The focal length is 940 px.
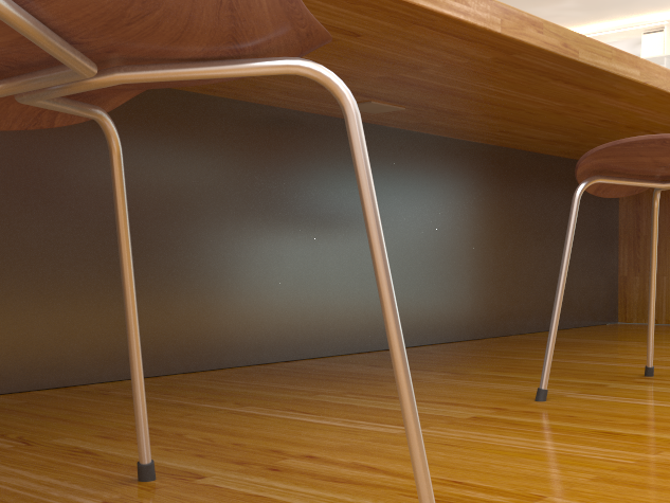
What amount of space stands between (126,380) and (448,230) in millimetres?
1075

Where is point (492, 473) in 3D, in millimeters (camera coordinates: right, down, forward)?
(162, 228, 945)

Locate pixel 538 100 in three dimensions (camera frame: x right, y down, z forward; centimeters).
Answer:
(43, -32, 197)

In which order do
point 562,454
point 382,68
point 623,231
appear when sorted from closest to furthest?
point 562,454 → point 382,68 → point 623,231

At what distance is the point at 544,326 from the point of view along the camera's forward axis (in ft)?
9.57

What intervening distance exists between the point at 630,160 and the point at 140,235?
916 millimetres

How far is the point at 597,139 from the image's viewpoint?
2573 mm

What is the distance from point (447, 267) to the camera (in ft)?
8.31

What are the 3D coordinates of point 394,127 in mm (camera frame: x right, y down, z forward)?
(150, -310, 2373)

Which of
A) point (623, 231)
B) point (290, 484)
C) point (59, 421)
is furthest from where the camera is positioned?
point (623, 231)

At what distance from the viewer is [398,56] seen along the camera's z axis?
157 cm

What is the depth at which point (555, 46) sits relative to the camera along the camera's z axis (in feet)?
5.03

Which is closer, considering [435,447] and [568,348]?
[435,447]

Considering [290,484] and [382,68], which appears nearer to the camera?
[290,484]

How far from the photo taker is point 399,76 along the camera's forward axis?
1.74m

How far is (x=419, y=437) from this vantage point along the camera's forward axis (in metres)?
0.70

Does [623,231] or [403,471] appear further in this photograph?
[623,231]

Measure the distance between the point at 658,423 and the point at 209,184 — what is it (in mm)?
1052

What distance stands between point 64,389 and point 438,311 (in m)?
1.13

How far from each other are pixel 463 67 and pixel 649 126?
886mm

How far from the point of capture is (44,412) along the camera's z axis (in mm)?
1403

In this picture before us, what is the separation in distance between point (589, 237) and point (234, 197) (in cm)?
158

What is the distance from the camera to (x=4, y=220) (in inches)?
63.5
